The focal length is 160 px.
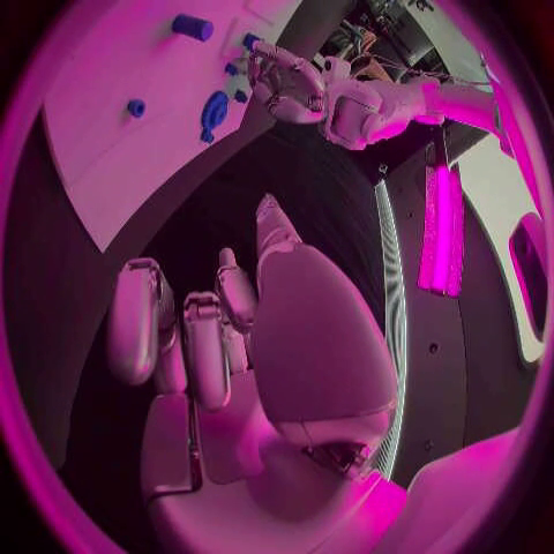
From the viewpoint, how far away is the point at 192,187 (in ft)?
1.074

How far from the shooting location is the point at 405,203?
1.670 m

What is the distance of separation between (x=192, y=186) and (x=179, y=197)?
0.045 m

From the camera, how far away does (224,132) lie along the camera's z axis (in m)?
0.291

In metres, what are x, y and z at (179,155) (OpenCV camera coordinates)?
(-0.156, -0.164, 0.203)

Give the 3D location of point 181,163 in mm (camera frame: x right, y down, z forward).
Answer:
(-163, -164, 223)

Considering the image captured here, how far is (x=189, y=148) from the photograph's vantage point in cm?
21.7

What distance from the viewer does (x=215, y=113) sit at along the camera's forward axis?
0.193 meters

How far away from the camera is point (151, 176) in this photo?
16.8cm

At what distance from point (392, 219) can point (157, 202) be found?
2.490 m

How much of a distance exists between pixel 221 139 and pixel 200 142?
0.094 metres

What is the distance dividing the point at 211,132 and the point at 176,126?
112mm

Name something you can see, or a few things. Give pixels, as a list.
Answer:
- empty palm (232, 433)

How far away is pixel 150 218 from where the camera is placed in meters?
0.228

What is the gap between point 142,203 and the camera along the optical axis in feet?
0.589

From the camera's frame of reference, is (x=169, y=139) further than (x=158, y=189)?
No
